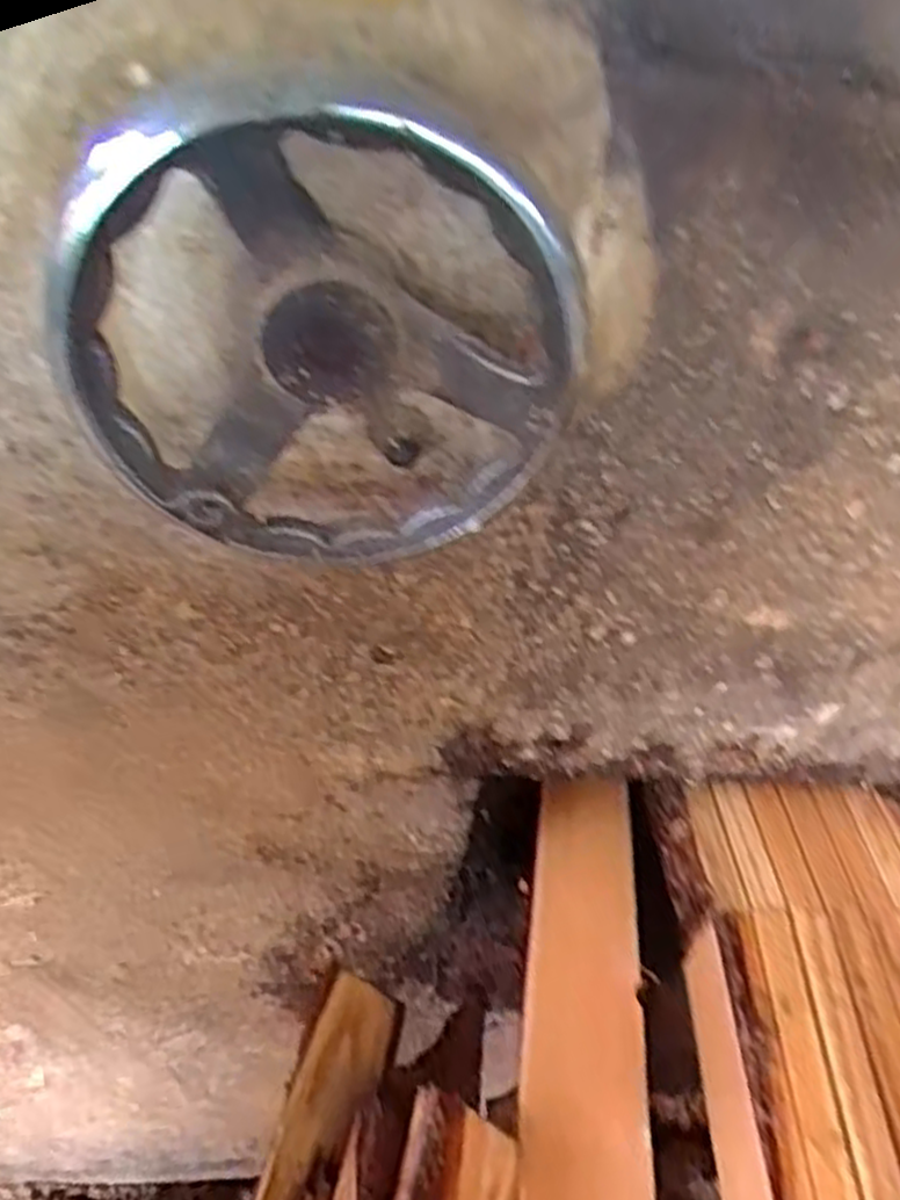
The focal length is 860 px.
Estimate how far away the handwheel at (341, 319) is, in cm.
27.7
